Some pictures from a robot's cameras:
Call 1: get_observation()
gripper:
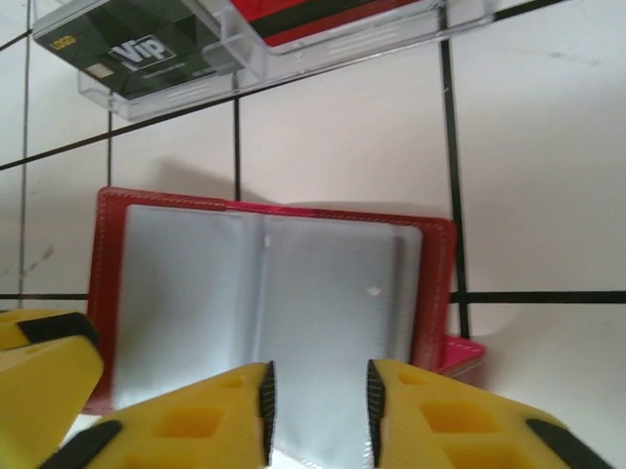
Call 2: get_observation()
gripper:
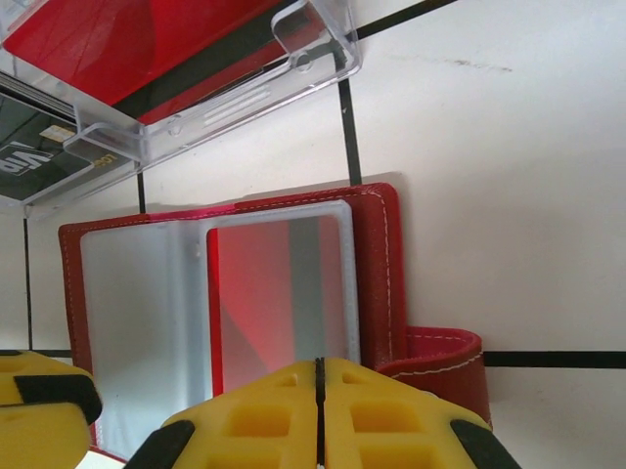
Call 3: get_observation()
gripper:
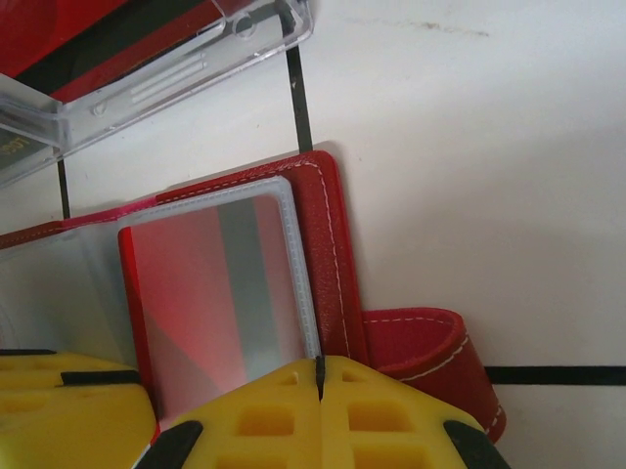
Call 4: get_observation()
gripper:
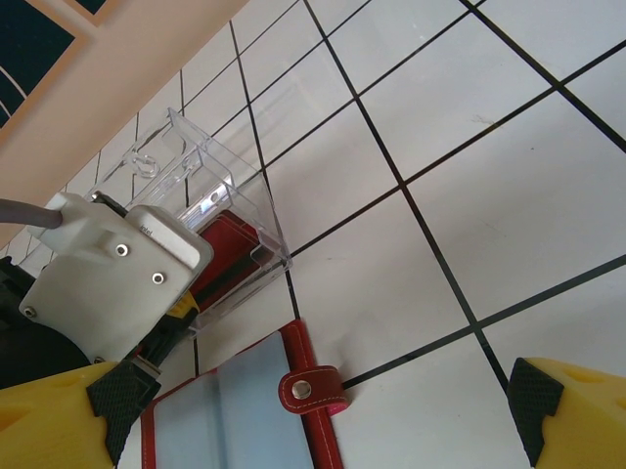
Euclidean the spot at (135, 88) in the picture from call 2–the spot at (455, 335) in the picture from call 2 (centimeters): 13.5
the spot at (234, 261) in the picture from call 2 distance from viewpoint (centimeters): 13.0
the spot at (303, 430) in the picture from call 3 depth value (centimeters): 6.1
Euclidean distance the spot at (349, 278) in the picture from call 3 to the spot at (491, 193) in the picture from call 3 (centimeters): 3.7
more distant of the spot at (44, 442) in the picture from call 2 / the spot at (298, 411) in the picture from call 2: spot at (44, 442) in the picture from call 2
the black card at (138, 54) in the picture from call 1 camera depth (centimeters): 18.2
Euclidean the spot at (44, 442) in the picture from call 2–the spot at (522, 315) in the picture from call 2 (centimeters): 12.6
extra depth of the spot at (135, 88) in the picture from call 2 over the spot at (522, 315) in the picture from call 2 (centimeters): 4.2
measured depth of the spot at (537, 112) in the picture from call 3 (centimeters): 8.0
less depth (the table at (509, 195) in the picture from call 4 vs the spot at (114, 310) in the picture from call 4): spot at (114, 310) in the picture from call 4
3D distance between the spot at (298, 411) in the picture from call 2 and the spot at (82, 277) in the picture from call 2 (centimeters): 14.6
